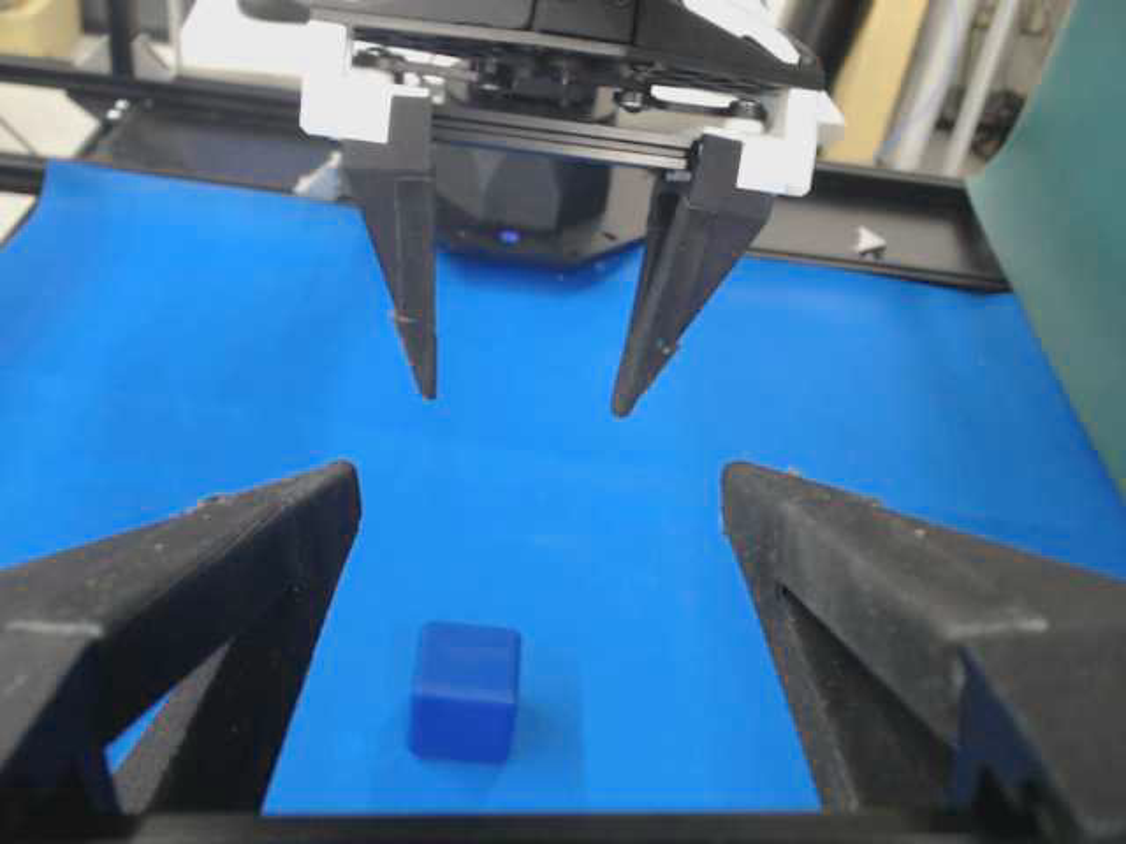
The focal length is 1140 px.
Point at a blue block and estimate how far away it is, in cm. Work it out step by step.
Location: (467, 669)
Edge pixels: (458, 760), (471, 627)
Span in pixels = sqrt((471 - 458)^2 + (760 - 627)^2) = 134 px
Real span ≈ 5.3 cm
Depth = focal length * real span / span in pixels = 1140 * 5.3 / 134 = 45.1 cm
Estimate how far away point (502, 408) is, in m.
0.64
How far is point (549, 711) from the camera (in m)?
0.48
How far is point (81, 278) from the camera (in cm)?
67.3
